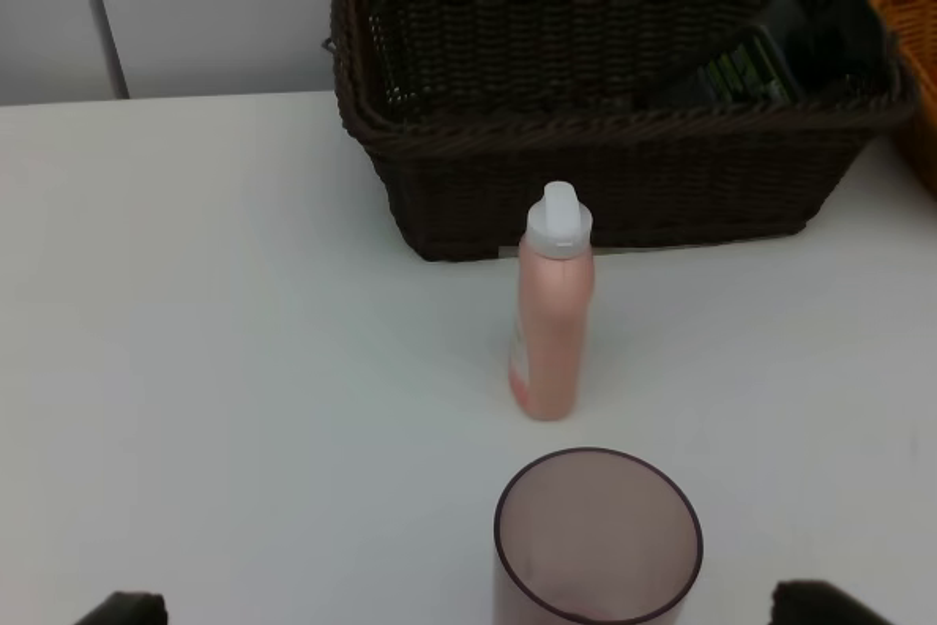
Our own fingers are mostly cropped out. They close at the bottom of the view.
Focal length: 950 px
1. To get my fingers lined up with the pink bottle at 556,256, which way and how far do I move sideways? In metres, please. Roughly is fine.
Taken left-right from the claw, the pink bottle at 556,256 is located 0.05 m to the right.
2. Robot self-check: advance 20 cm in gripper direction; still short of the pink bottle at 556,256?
Yes.
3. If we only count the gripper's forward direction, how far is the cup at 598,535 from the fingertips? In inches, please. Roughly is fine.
The remaining forward travel before the fingers are even with the cup at 598,535 is 8 in.
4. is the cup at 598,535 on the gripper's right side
Yes.
